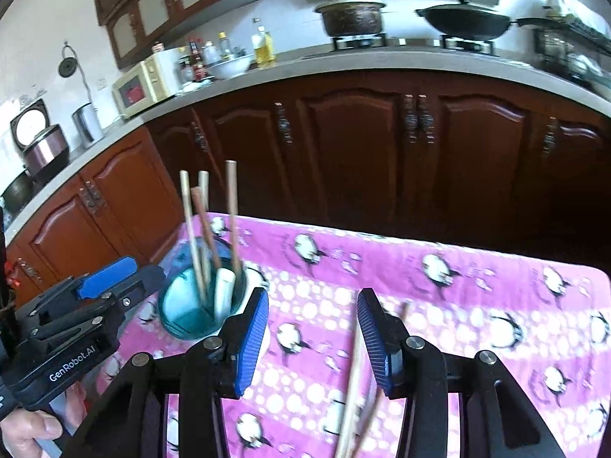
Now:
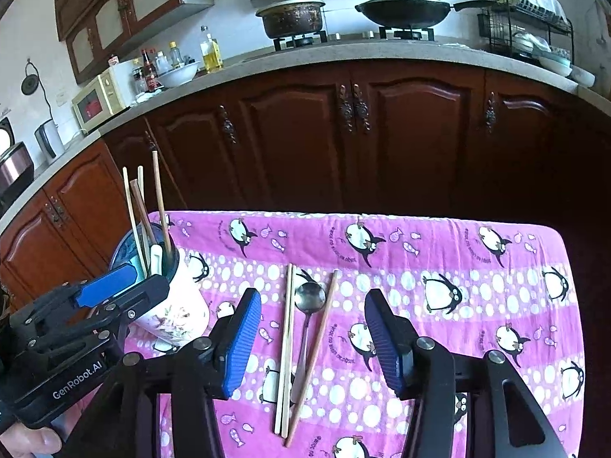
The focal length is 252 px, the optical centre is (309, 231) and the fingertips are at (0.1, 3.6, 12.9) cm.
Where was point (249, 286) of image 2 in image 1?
[315, 308]
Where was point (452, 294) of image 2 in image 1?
[514, 333]
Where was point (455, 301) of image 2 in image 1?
[516, 340]
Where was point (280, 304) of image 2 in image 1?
[350, 332]
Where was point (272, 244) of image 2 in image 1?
[343, 266]
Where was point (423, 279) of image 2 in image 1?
[490, 316]
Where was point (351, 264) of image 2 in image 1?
[425, 296]
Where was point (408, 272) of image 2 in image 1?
[478, 308]
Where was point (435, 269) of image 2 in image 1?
[503, 307]
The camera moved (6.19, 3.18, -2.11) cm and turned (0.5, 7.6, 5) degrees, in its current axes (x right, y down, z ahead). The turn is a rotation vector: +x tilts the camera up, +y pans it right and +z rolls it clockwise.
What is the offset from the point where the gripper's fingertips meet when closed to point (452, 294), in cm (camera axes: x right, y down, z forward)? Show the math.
Same point in image 1: (514, 333)
Lens distortion: too large to triangulate
Depth by eye ~ 28.0 cm
Right of the camera ~ 18.6 cm
Down from the camera ~ 8.1 cm
From the fingertips = (right, down, depth) - fingertips = (18.6, 8.1, 28.0) - (0.1, 3.6, 12.9) = (18.5, 4.5, 15.1) cm
Between the fingers? no
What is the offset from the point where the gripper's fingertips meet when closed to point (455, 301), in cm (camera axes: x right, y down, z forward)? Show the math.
Same point in image 1: (516, 340)
Lens distortion: too large to triangulate
Depth by eye ~ 27.4 cm
Right of the camera ~ 18.8 cm
Down from the camera ~ 8.9 cm
From the fingertips = (right, down, depth) - fingertips = (18.8, 8.9, 27.4) - (0.1, 3.6, 12.9) = (18.7, 5.3, 14.5) cm
Between the fingers? no
